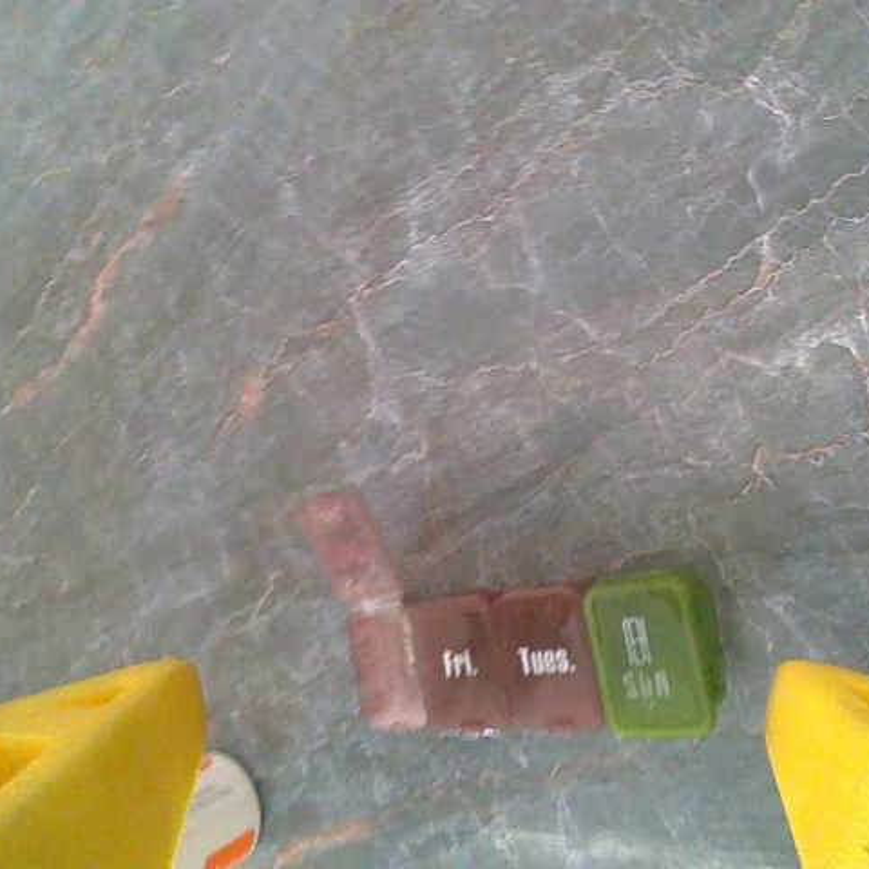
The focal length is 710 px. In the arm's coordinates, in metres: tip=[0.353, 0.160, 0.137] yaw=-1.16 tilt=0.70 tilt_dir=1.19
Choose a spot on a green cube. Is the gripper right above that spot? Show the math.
Green cube: at (650, 620)
Going straight down, the gripper lands at: (695, 569)
Error right in the picture ≈ -0.008 m
Error up in the picture ≈ -0.012 m
Picture right, in the arm's axes = (cos(yaw), sin(yaw)) = (cos(-1.16), sin(-1.16)) = (0.399, -0.917)
Picture up, in the arm's axes = (-sin(yaw), cos(yaw)) = (0.917, 0.399)
Move = error right × picture right + error up × picture up = -0.008 × (0.399, -0.917) + (-0.012) × (0.917, 0.399) = (-0.014, 0.003) m
Target = tip + move = (0.353, 0.160) + (-0.014, 0.003) = (0.339, 0.163) m
Length of the move = √((-0.014)² + 0.003²) = 0.014 m
Lined up (within 0.02 m)? 0.014 < 0.02, so yes
